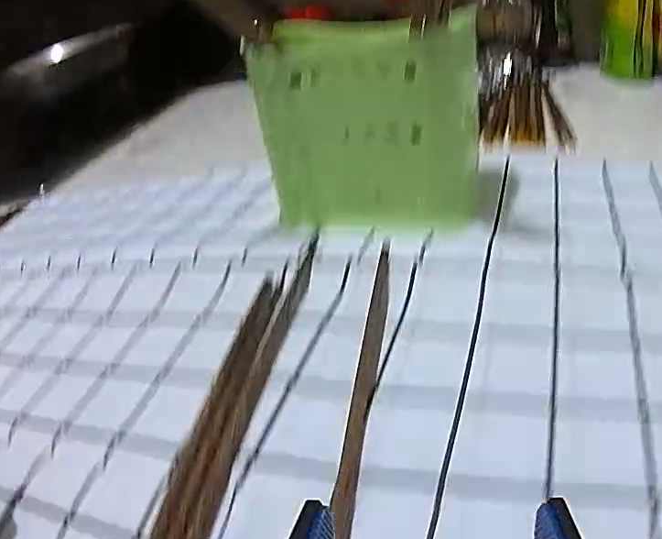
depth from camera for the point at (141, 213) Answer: Approx. 49.6 centimeters
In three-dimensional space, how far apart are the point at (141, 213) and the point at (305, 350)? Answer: Approx. 28.5 centimeters
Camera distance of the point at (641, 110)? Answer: Approx. 55.2 centimeters
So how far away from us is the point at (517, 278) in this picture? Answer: Approx. 29.9 centimeters
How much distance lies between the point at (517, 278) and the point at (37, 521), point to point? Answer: Approx. 27.7 centimeters
